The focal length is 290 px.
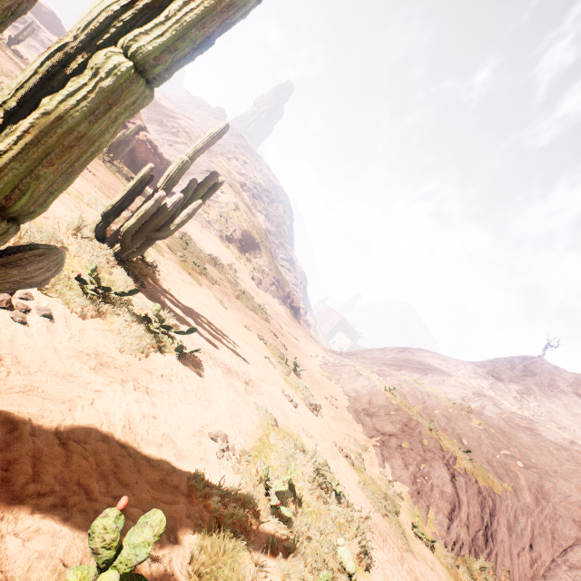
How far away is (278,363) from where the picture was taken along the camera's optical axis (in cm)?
1133

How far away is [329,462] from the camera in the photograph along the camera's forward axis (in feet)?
23.8

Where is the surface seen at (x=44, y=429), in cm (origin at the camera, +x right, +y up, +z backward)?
(-195, -110, -230)

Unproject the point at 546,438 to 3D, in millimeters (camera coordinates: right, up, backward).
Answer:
(14966, -8609, -16953)

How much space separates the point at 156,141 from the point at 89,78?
5472 cm

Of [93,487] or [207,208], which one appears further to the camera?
[207,208]

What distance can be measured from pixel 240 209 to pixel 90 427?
41597 millimetres

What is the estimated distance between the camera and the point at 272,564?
3152 mm

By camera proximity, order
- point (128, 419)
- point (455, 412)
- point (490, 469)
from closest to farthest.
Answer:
point (128, 419), point (490, 469), point (455, 412)

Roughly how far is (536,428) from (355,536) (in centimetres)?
1944

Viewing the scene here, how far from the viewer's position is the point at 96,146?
1.73m

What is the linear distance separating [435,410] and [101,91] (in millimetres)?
20923

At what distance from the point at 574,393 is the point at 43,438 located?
48229 mm

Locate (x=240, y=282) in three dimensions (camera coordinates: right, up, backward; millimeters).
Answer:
(-4545, 696, -26203)

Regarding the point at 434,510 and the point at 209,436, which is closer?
the point at 209,436

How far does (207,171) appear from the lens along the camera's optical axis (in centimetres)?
4609

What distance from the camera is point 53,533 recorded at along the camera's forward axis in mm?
1811

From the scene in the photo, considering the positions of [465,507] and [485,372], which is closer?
[465,507]

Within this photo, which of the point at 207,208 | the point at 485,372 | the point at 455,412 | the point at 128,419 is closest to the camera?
the point at 128,419

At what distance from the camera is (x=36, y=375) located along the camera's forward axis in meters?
2.64

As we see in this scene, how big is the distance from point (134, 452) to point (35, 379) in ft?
3.68

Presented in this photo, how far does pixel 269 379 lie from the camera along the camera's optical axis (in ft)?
28.9

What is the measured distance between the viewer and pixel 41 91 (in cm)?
175
